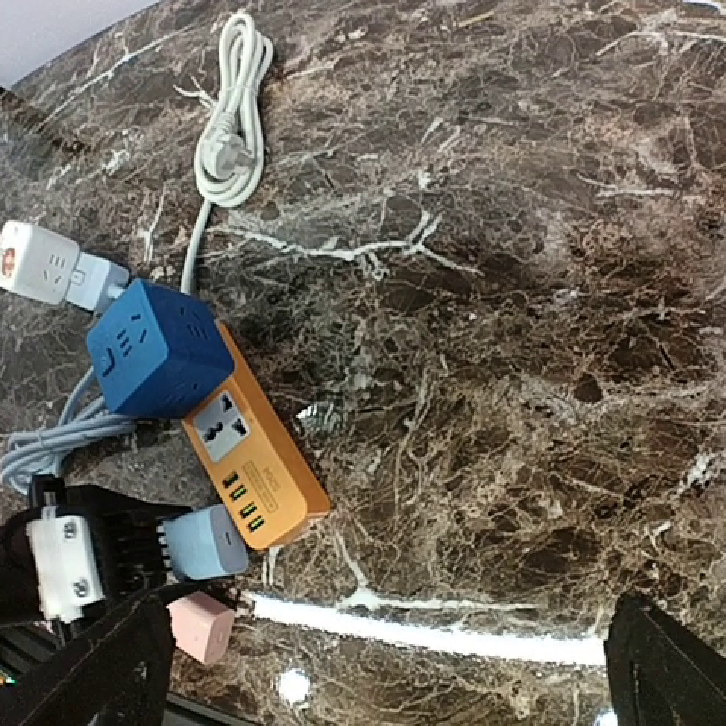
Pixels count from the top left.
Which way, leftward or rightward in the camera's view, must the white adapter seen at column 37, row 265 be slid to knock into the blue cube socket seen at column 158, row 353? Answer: rightward
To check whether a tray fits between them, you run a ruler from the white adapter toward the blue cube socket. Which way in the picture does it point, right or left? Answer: right
